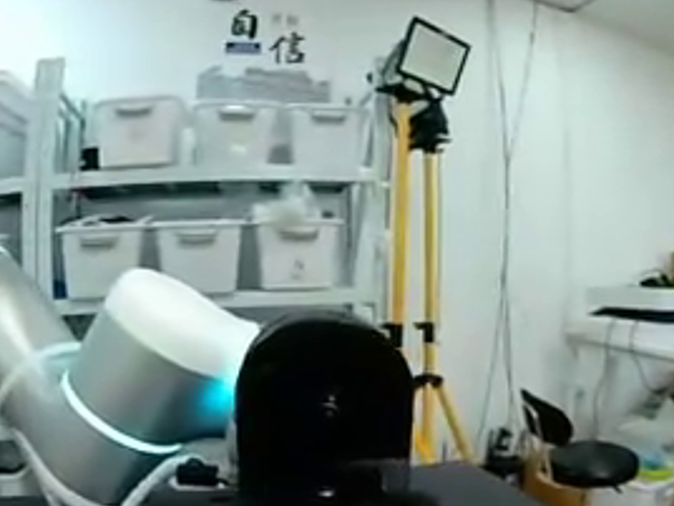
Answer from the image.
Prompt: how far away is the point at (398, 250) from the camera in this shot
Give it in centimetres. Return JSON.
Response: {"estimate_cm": 167}

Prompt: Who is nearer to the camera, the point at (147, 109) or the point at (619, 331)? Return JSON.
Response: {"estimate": "point at (147, 109)"}

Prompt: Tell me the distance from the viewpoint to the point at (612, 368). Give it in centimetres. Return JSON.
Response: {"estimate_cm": 252}

